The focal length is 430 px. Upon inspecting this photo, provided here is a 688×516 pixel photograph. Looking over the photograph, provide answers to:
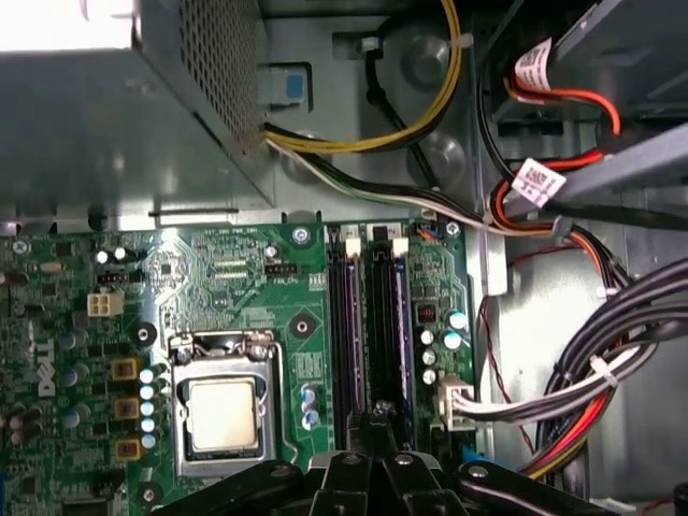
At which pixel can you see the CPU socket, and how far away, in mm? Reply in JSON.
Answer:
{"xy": [219, 414], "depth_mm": 195}

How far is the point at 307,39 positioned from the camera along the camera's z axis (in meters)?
0.219

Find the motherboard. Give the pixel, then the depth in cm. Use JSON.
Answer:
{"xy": [268, 324], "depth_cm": 20.3}

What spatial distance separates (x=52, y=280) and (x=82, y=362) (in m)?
0.042

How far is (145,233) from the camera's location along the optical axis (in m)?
0.202

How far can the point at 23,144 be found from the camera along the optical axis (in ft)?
0.337

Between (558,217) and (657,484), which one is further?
(657,484)

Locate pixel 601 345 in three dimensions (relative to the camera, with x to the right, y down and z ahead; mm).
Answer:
(95, 30, 155)

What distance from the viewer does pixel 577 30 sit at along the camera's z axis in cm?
13.8

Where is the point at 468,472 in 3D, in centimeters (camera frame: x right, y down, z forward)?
(3.0, 5.1, 10.3)

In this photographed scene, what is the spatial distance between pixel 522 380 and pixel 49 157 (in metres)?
0.223

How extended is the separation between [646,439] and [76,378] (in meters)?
0.286

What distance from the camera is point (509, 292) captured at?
0.223 meters

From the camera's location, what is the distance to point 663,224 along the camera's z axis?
0.465 ft

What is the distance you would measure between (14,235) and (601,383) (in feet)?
0.852

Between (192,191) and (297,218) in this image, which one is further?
(297,218)

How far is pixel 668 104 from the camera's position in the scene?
0.199 metres

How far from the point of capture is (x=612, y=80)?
0.555ft

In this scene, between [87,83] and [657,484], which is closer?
[87,83]
